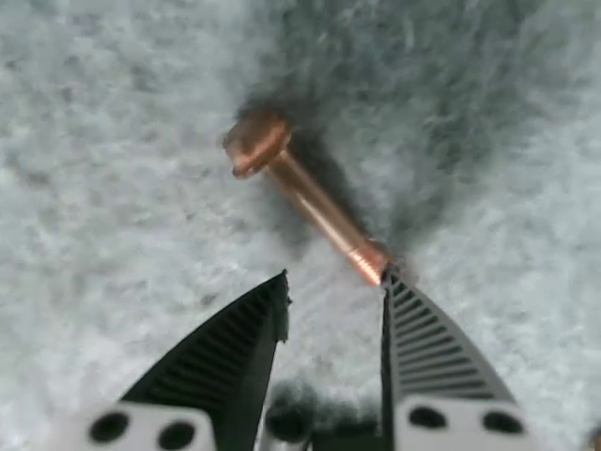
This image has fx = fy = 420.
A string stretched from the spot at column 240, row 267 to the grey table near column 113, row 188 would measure 4.2cm.
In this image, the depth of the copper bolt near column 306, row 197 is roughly 11.3cm.
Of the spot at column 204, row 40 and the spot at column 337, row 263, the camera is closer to the spot at column 204, row 40.
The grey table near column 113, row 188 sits 11.6cm from the camera.
